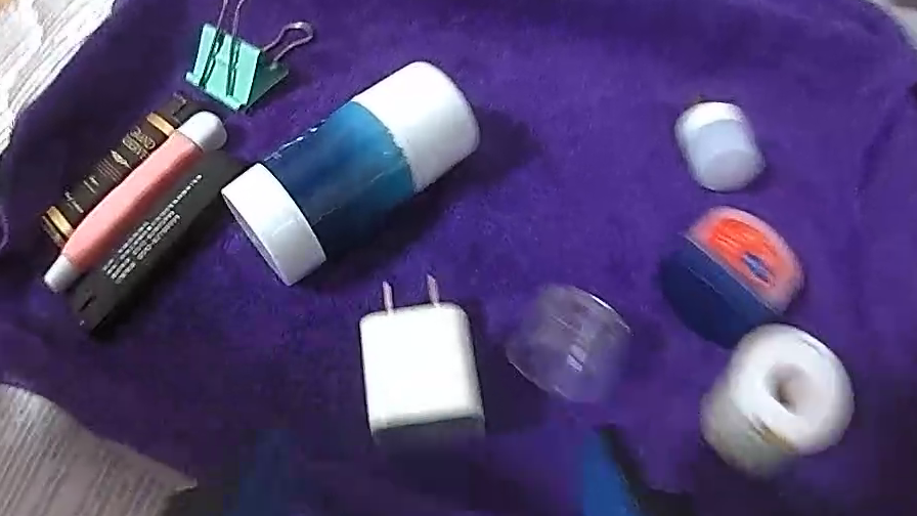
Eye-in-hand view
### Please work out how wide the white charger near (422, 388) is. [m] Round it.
About 0.03 metres.

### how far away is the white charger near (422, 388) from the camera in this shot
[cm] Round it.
The depth is 15 centimetres.

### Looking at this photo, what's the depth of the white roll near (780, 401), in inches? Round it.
Looks like 5 inches.

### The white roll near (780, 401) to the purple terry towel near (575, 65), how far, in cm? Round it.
I get 15 centimetres.

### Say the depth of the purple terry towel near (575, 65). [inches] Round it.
It's about 9 inches away.

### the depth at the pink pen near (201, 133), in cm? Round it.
It's roughly 22 centimetres from the lens.

